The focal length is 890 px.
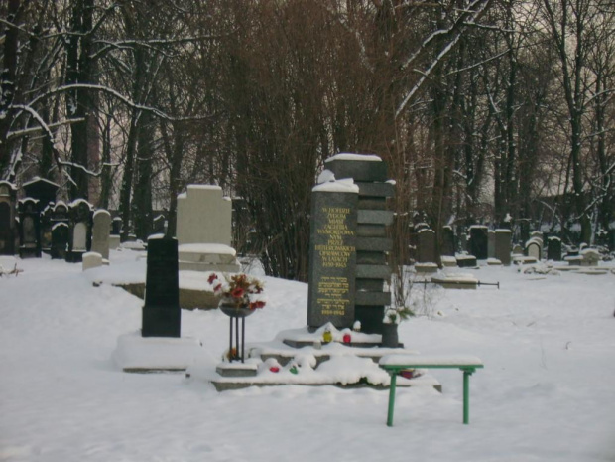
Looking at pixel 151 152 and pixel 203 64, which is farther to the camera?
pixel 151 152

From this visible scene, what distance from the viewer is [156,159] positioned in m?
36.2

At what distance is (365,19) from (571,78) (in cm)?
2343

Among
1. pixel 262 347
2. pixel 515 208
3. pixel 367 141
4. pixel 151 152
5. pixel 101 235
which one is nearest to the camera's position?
pixel 262 347

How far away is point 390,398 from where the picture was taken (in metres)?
8.01

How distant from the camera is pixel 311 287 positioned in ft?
37.4

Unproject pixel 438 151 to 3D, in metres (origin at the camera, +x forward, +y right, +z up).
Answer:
(25.38, 3.74, 2.26)

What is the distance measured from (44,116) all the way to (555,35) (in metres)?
19.9

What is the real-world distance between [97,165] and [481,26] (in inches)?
1085

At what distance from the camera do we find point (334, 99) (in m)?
20.1

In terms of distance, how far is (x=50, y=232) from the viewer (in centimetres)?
3000

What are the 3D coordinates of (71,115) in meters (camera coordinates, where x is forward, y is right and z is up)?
(27.08, -7.15, 3.49)

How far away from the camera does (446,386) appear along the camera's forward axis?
10.6 m

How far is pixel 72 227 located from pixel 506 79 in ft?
73.2

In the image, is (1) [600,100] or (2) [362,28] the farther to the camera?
(1) [600,100]

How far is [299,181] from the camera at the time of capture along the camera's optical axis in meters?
20.2

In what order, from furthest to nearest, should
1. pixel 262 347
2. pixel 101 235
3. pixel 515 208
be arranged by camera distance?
pixel 515 208
pixel 101 235
pixel 262 347

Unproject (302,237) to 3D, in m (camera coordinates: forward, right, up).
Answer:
(20.33, -0.12, -0.16)

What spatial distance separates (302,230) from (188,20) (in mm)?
6381

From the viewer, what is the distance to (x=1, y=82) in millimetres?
19703

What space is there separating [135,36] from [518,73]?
2076 cm

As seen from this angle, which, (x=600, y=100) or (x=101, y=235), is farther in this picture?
(x=600, y=100)

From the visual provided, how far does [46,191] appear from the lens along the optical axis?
29578 mm
